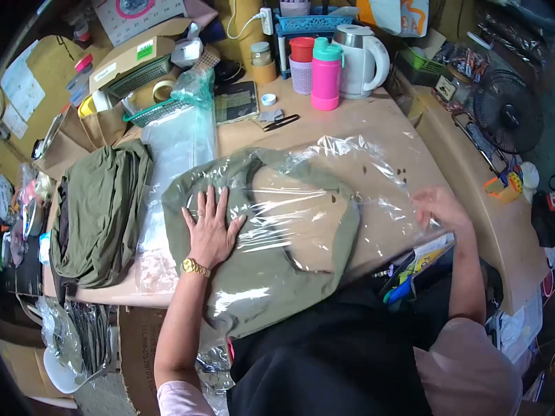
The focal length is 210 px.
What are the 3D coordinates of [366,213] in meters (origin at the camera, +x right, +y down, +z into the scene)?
(0.179, 0.011, 0.401)

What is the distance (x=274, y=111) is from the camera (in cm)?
53.7

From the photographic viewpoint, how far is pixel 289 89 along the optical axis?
0.600 m

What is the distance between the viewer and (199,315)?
0.321 metres

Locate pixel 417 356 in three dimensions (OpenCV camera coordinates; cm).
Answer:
(18.1, 19.8, 18.4)

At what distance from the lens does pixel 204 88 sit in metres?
0.504

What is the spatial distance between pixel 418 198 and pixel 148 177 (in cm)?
61.3

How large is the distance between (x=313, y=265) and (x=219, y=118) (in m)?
0.453

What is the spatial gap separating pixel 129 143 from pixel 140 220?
0.885ft

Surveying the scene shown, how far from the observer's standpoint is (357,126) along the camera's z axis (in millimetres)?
486

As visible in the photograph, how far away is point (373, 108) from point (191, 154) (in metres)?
0.516

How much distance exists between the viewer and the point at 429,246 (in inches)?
15.62

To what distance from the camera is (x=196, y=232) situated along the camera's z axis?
386 mm

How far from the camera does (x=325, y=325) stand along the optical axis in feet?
1.146

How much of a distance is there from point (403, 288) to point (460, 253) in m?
0.174

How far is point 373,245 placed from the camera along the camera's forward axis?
14.82 inches

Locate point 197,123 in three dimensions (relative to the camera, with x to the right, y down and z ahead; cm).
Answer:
(-23.1, -23.9, 54.3)
